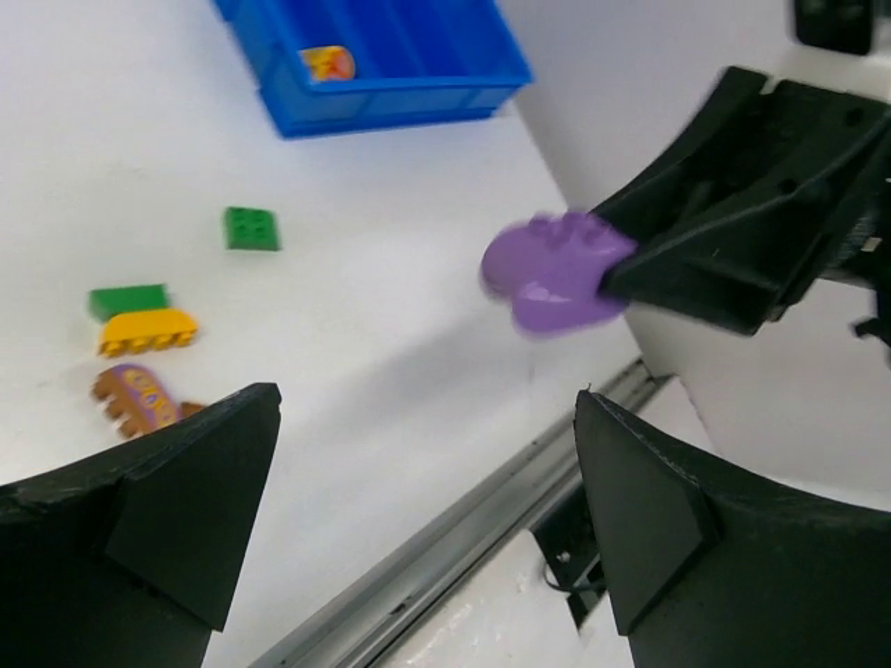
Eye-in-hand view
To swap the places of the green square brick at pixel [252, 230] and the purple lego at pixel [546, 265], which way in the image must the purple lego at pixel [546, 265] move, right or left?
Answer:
left
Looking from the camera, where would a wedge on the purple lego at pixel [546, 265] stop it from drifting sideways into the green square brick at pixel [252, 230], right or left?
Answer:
left
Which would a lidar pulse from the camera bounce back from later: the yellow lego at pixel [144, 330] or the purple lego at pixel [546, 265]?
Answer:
the yellow lego
